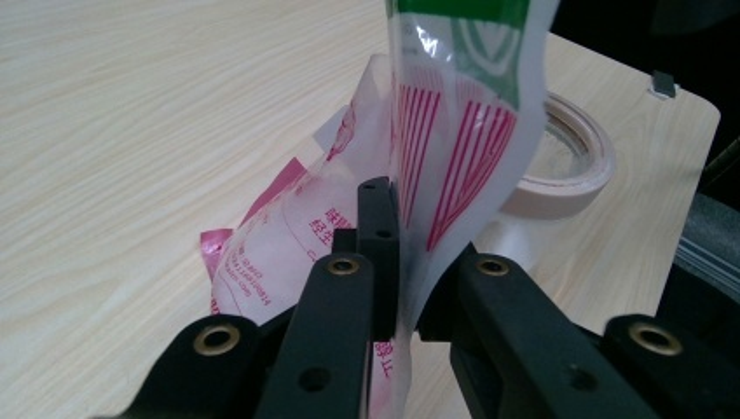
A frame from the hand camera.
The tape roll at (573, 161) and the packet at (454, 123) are 137 mm apart.
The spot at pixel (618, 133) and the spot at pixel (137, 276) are 391 mm apart.
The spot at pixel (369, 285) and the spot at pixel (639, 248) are 264 mm apart.
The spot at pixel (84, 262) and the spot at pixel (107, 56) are 213 mm apart.
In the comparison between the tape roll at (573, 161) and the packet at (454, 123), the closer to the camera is the packet.
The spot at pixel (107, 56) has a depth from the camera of 325 mm.
